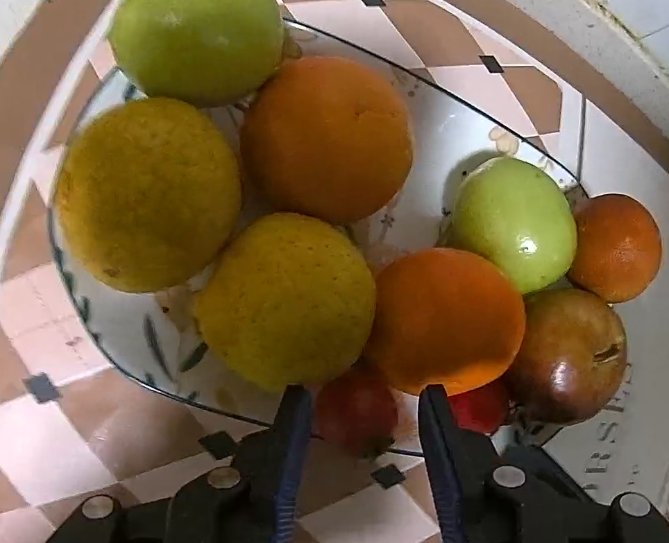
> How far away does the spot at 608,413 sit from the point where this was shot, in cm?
24.1 centimeters
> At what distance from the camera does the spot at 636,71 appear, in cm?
23.5 centimeters
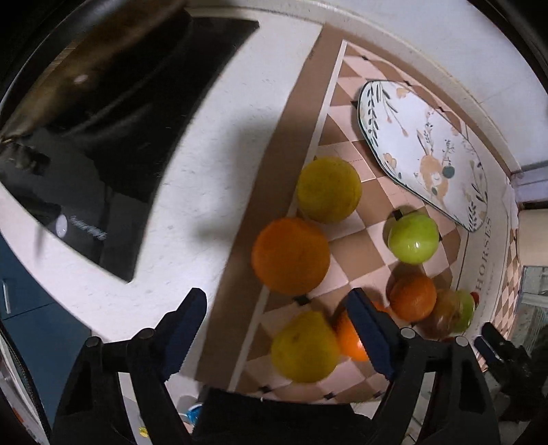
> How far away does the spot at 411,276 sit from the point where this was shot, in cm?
18.7 centimeters
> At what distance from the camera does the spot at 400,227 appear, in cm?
18.0 centimeters
